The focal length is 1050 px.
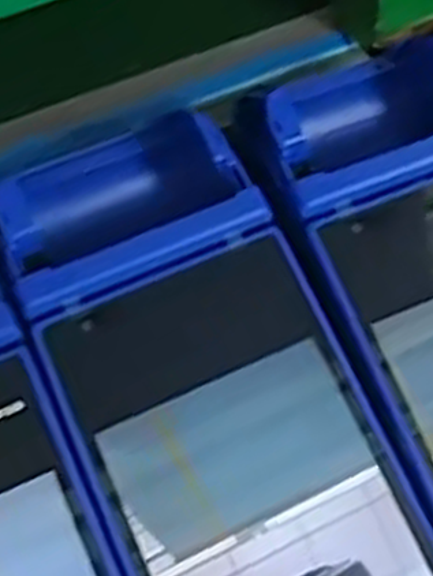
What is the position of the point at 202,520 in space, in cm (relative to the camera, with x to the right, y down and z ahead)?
(-0.3, 6.3, 29.4)

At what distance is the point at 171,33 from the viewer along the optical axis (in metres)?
0.45

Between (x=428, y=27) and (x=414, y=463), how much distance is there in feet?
0.65

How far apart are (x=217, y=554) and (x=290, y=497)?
0.081 ft

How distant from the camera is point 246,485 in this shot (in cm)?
29.8

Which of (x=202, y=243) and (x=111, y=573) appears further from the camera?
(x=202, y=243)

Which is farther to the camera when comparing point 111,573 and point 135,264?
point 135,264

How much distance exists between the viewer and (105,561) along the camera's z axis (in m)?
0.29

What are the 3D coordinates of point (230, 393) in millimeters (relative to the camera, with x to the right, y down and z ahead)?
(4, 30, 307)

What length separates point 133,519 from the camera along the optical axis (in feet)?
0.96

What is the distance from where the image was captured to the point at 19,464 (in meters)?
0.30

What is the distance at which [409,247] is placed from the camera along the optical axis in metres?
0.32

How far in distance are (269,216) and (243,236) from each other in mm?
10

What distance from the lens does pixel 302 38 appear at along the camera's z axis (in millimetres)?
431

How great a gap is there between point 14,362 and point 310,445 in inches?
3.41

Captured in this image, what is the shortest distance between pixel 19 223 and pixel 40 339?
35 millimetres

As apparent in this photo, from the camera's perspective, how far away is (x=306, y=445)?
0.991 feet

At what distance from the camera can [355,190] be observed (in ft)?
1.07

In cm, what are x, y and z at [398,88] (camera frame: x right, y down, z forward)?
(6.7, -7.4, 38.0)

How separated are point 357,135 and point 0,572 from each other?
0.627ft
